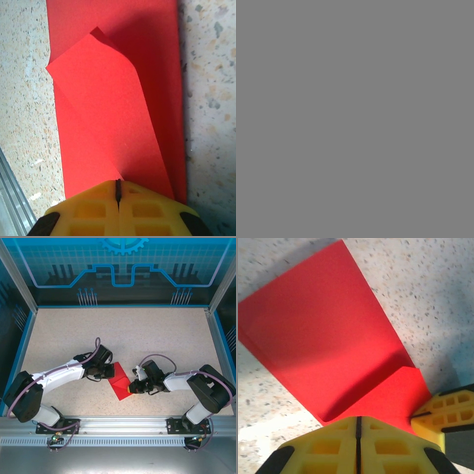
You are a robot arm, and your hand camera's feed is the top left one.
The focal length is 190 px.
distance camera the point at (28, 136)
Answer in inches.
7.3 inches
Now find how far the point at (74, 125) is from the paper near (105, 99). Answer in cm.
4.6 centimetres
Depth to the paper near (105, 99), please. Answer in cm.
8.2 centimetres
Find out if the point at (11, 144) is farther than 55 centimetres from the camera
nope
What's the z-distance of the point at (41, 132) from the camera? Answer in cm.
16.2 centimetres
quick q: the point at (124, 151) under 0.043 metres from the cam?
nope
